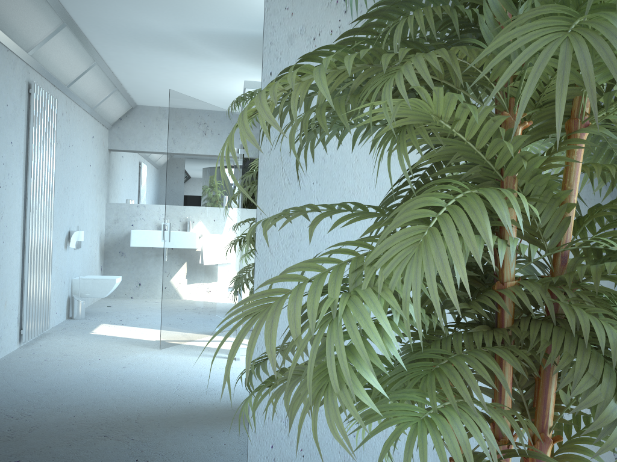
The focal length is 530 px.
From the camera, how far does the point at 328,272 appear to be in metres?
0.70

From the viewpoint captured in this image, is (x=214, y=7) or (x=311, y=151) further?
(x=214, y=7)

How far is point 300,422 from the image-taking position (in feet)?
1.97

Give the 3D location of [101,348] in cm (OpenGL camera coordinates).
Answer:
(-70, -40, -181)

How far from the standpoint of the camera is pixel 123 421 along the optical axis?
1.82m

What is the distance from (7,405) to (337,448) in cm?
113

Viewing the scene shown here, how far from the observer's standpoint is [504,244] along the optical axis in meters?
0.77

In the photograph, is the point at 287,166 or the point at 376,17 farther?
the point at 287,166

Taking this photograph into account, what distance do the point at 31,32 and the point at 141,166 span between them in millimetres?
561

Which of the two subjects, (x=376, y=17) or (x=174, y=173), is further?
(x=174, y=173)

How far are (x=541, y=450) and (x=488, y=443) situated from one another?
0.25 m

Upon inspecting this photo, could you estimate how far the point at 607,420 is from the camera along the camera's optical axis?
0.63m

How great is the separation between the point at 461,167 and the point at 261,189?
3.65 ft

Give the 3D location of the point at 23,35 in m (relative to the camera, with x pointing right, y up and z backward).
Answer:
(-0.94, 0.64, -1.76)

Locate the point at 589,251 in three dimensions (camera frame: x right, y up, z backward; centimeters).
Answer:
(46, -3, -88)

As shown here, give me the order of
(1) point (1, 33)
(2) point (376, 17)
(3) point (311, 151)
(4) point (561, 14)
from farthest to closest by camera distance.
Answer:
(1) point (1, 33)
(3) point (311, 151)
(2) point (376, 17)
(4) point (561, 14)

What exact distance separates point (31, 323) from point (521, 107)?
1.76 metres

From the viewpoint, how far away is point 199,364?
186 centimetres

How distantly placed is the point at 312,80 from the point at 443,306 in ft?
1.34

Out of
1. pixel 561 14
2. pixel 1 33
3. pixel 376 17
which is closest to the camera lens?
pixel 561 14

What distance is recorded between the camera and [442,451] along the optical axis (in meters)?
0.60

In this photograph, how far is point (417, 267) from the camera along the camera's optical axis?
2.09 ft

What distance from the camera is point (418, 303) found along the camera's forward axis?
0.62 metres
